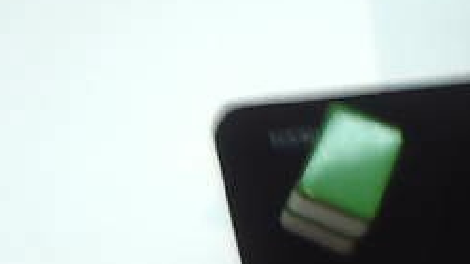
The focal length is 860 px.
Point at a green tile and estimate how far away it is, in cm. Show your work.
Location: (356, 150)
Edges: (314, 147), (388, 177)
Apparent span = √((388 − 314)² + (177 − 147)²) = 80 px
Real span ≈ 3.2 cm
Depth = focal length × real span / apparent span = 860 × 3.2 / 80 = 34.4 cm
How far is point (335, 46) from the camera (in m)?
0.43
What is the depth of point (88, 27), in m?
0.40
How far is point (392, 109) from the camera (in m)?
0.41
